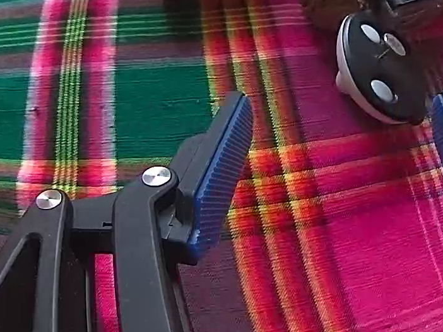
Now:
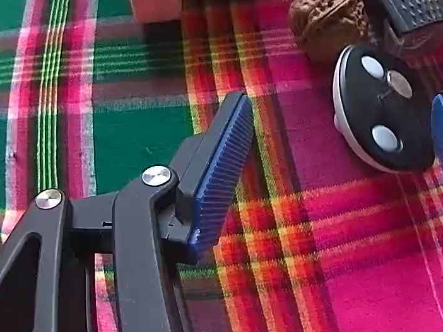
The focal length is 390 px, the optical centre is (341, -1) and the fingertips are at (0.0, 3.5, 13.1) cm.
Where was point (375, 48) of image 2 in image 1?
[372, 17]
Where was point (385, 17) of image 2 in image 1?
out of view
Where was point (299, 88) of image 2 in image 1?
[305, 53]
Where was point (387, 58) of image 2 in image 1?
[384, 28]
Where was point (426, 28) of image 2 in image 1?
[417, 3]
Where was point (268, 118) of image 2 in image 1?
[277, 79]
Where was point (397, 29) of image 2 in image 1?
[391, 2]
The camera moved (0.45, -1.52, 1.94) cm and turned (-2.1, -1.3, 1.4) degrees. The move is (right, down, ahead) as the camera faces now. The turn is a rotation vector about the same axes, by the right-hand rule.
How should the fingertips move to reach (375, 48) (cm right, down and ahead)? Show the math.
Match in image 1: (372, 17)
Lens distortion: small
Corrected for the turn = (372, 17) rotated by (2.1, 1.3, -1.4) degrees = (381, 2)
Disparity in y = 2 - 48 = -46 px
Pixels from centre = 2 - (-1) = 3 px
Depth = (focal length · move down - pixels from centre · move ahead) / disparity = (390 · (-1.52) - 3 · 1.94) / (-46) = (-592.8 - 5.82) / (-46) = -598.62 / (-46) = 13.0 cm
Right of the camera = (x - centre x) · depth / focal length = (375 - 341) · 13.0 / 390 = 1.1 cm
Down from the camera = (y - centre y) · depth / focal length = (48 - (-1)) · 13.0 / 390 = 1.6 cm
Offset = (right, down, depth) - fingertips = (1.1, 1.6, 13.0) - (0.0, 3.5, 13.1) = (1.1, -1.9, -0.1) cm
Between the fingers? maybe
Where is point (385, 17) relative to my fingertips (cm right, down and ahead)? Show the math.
Match in image 1: out of view, so can't triangulate
Depth ≈ 13.8 cm
Right of the camera = (x - centre x) · depth / focal length = (385 - 341) · 13.8 / 390 = 1.6 cm
Down from the camera = (y - centre y) · depth / focal length = (17 - (-1)) · 13.8 / 390 = 0.6 cm
Offset = (right, down, depth) - fingertips = (1.6, 0.6, 13.8) - (0.0, 3.5, 13.1) = (1.6, -2.9, 0.7) cm
Between the fingers? no
